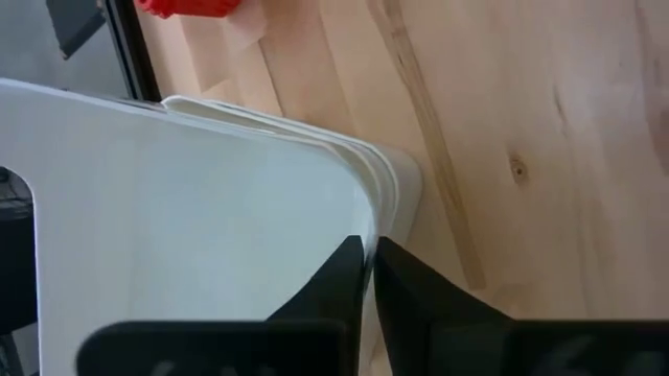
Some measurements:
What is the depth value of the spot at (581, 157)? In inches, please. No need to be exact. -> 7 inches
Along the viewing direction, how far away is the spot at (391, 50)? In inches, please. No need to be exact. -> 9 inches
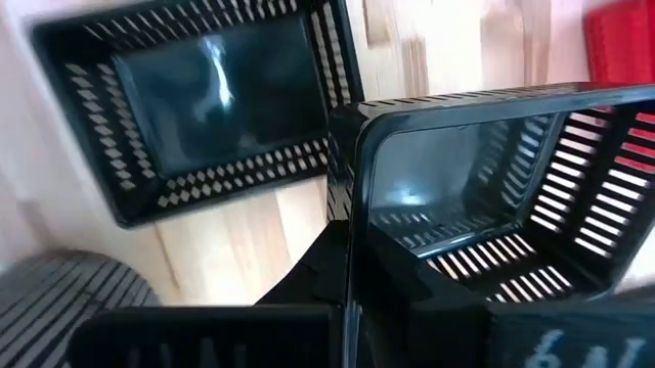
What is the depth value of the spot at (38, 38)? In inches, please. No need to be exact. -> 6 inches
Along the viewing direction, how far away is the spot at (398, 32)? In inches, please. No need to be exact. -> 10 inches
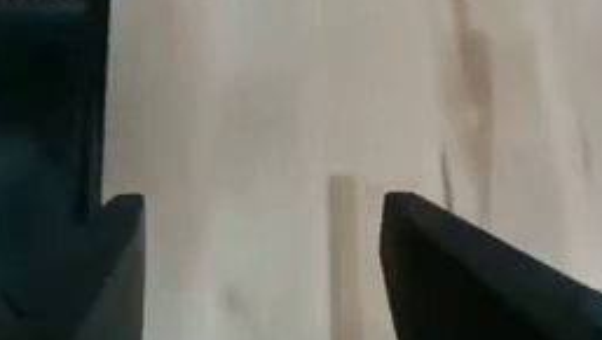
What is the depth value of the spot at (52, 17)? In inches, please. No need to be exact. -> 12 inches
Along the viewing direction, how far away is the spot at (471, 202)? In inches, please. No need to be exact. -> 12 inches
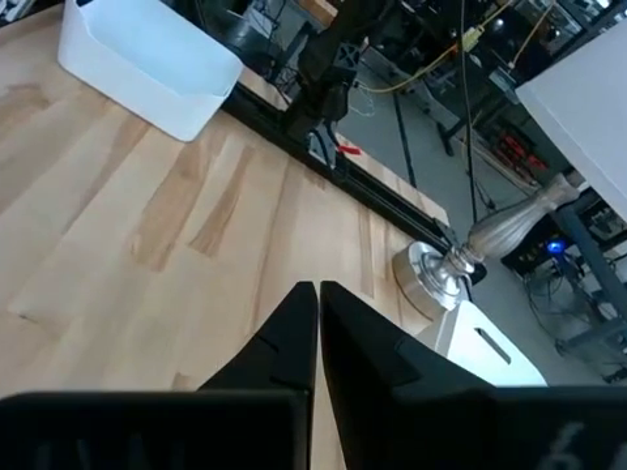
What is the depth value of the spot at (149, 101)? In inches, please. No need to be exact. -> 19 inches
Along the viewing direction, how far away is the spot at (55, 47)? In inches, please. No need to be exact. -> 19 inches
